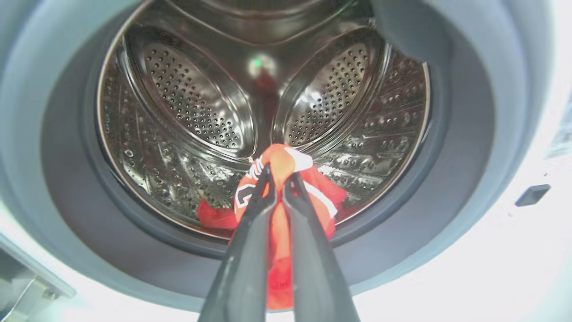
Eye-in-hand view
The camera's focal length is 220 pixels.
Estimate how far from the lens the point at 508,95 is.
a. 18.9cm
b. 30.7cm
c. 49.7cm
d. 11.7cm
d

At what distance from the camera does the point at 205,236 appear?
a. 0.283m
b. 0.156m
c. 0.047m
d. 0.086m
a

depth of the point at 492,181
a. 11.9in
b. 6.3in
b

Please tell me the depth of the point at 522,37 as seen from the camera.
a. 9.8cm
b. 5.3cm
a

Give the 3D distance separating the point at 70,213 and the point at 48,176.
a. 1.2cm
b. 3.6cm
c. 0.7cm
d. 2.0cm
b

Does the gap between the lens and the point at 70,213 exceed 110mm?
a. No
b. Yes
b

